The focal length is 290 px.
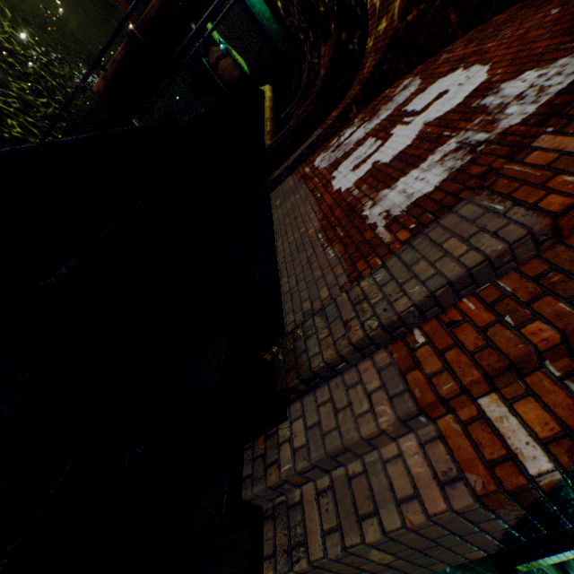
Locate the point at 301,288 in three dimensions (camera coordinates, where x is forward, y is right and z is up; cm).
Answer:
(262, 14, -1)

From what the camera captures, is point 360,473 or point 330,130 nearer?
point 360,473

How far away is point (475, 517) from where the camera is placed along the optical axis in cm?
108

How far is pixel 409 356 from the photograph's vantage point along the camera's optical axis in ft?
4.38

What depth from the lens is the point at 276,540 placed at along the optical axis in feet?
4.50

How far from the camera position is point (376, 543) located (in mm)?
1149

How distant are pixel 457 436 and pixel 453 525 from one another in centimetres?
33

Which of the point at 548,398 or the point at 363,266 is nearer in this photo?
the point at 548,398

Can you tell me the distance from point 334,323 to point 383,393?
19.8 inches

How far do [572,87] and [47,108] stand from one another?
1726 centimetres

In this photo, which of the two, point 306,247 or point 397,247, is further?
point 306,247

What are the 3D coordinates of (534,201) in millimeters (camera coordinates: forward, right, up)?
(1275, 1098, 381)

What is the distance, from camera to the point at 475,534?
3.87 ft

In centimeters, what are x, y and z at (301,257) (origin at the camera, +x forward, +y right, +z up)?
(303, 16, 31)

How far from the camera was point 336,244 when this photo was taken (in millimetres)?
2699

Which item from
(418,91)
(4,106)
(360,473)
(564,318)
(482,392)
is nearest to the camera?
(564,318)

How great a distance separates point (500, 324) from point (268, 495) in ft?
4.46

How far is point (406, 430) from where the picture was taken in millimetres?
1252

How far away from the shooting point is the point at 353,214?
285 centimetres

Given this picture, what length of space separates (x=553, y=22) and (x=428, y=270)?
10.1 feet

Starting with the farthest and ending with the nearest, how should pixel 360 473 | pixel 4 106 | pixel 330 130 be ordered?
pixel 4 106 → pixel 330 130 → pixel 360 473

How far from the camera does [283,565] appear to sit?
1.28 metres

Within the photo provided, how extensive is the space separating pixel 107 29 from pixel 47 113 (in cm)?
968
